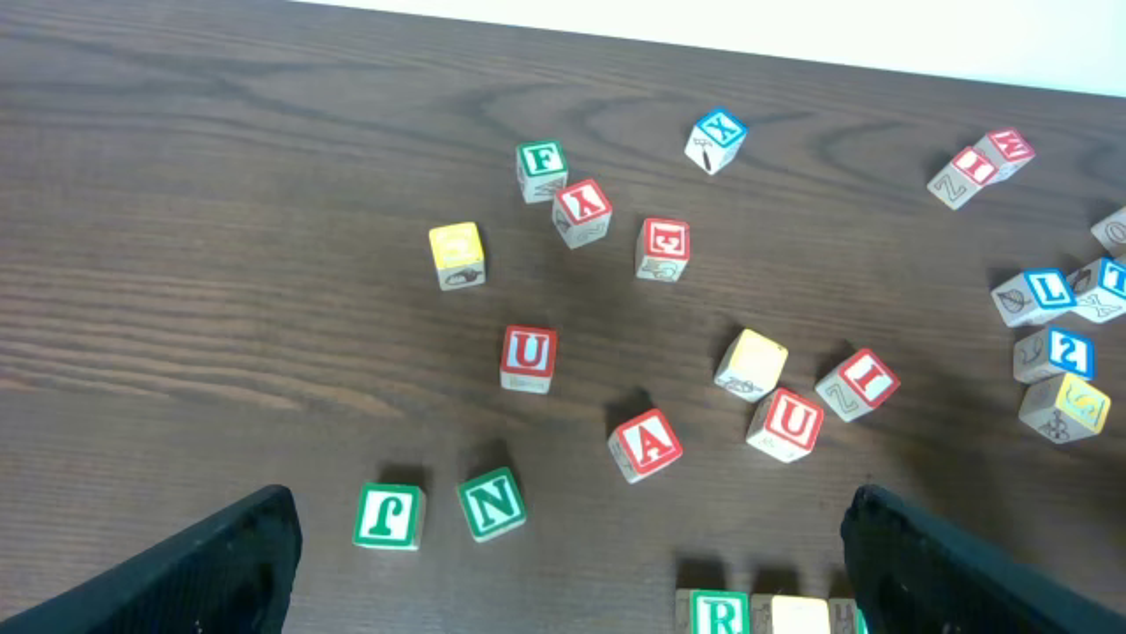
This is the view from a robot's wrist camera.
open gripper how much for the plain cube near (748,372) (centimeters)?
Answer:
~3.3 centimeters
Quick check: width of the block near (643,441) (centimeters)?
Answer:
~3.7 centimeters
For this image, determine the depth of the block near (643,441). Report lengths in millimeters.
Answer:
~319 millimeters
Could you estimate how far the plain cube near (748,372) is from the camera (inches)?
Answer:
~13.6 inches
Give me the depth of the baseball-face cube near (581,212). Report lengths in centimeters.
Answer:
~38.0 centimeters
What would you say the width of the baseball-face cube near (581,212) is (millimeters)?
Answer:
~39 millimeters
